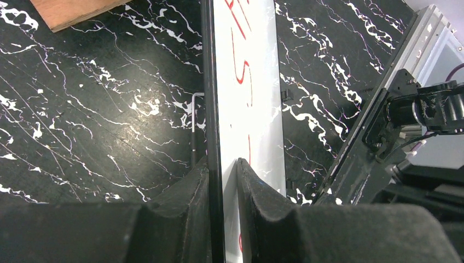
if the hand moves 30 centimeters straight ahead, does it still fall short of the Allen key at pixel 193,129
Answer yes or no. No
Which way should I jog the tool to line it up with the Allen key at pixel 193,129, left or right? left
